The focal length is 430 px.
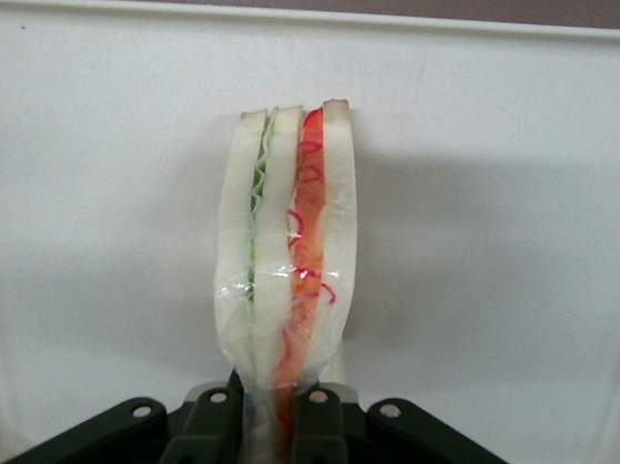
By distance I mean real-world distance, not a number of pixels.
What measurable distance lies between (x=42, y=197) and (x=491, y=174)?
0.22 metres

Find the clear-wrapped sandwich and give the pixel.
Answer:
[287,254]

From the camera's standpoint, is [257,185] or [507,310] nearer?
[257,185]

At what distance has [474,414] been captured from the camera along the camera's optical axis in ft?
0.82

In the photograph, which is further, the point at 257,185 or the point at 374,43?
the point at 374,43

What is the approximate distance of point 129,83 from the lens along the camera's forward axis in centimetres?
19.6

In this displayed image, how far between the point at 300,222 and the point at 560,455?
9.37 inches

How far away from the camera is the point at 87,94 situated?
7.80 inches

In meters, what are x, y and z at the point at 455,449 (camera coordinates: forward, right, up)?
(0.095, 0.032, -0.048)

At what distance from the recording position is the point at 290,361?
13.0 centimetres

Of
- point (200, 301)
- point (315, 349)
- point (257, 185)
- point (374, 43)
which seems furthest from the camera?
point (200, 301)

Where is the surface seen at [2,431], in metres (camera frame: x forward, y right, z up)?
(0.256, -0.181, -0.118)

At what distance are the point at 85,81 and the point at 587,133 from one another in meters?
0.23

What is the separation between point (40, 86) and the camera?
197mm

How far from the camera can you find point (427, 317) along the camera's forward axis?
9.10 inches

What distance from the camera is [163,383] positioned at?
0.25m

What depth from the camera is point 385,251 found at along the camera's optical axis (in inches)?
8.65

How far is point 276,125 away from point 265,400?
0.10 m
